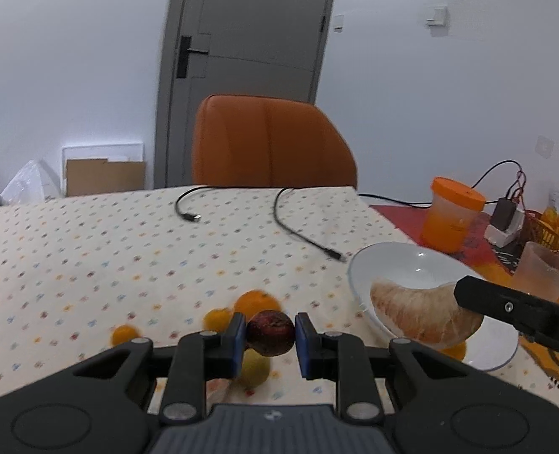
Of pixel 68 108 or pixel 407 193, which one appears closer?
pixel 407 193

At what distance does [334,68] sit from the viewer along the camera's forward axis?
5.019 feet

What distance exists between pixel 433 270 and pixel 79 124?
166.9 centimetres

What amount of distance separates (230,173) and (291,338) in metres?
0.514

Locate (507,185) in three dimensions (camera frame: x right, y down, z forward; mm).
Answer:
(671, -133, 734)

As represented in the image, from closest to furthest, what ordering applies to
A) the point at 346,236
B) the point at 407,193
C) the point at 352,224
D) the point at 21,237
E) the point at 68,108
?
the point at 21,237 < the point at 346,236 < the point at 352,224 < the point at 407,193 < the point at 68,108

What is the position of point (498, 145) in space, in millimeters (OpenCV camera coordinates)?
(657, -257, 749)

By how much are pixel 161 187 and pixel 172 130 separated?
12.72 inches

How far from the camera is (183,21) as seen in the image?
4.188 ft

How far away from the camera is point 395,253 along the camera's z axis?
36.5 centimetres

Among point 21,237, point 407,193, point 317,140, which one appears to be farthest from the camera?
point 407,193

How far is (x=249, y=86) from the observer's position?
5.174 ft

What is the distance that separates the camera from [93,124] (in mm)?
1355

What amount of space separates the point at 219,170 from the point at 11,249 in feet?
1.271

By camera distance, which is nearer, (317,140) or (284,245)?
(284,245)

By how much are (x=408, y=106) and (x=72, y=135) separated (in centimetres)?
159.6

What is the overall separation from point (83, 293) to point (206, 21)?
155.2cm

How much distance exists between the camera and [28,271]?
0.855 ft

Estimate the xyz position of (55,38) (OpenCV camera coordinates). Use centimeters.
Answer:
(-110.7, -97.2, 104.6)

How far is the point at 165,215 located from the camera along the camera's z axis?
0.425m

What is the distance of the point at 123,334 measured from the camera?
0.666ft

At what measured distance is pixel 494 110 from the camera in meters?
0.741

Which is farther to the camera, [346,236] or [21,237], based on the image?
[346,236]
